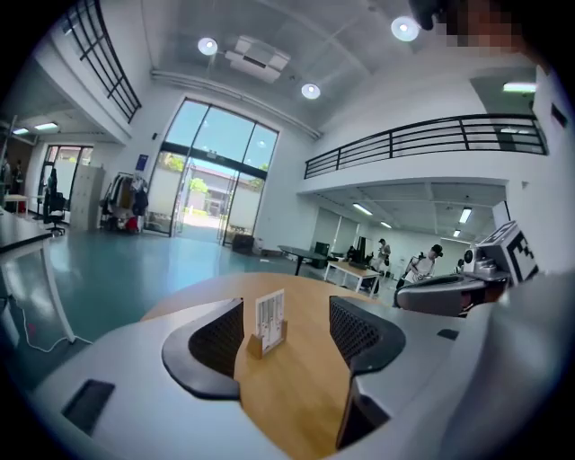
Q: The spot at (294, 266) — depth? Tell me briefly.
A: It's roughly 3.80 m from the lens.
Q: What's the distance to the spot at (361, 164) from the camera position? Tell me briefly.
A: 2.48 m, roughly.
Q: Estimate how far from the lens the spot at (185, 166) is. Tell me briefly.
A: Its depth is about 3.03 m.
